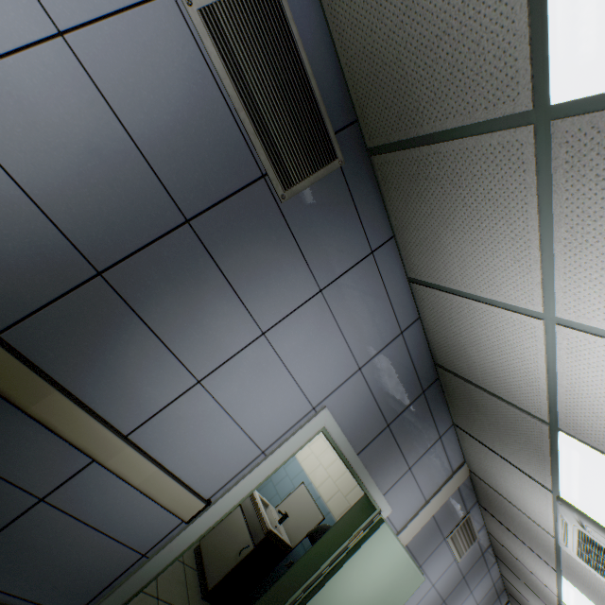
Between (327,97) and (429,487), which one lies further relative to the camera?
(429,487)

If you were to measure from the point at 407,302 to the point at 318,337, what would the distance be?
88cm

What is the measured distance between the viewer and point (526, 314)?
67.1 inches

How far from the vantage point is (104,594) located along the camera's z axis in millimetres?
1956

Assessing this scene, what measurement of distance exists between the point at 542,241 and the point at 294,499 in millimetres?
4389

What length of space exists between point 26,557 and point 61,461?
0.60 metres

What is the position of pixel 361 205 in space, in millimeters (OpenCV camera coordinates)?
(399, -654, 2043)

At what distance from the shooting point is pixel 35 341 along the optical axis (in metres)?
1.41

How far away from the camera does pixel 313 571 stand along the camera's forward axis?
9.79ft

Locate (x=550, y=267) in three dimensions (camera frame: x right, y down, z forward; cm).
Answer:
(117, -16, 143)

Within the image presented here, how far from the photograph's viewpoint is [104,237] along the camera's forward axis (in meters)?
1.43

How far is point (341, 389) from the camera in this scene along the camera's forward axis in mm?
2447

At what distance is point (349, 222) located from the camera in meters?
2.04

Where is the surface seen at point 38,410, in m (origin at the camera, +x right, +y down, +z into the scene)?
(-1.27, 0.52, 1.45)

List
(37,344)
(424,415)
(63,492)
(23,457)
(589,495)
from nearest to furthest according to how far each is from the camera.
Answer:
(37,344), (23,457), (63,492), (589,495), (424,415)

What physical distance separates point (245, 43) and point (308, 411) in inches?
90.4

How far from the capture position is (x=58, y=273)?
138cm

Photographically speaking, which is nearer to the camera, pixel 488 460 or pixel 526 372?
pixel 526 372

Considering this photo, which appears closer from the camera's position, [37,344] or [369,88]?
[37,344]

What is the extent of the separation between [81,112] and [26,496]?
1.91m

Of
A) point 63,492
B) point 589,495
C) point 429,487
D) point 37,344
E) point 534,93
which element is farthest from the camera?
point 429,487

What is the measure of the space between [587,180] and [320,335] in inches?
61.9

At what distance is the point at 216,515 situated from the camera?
2.16m
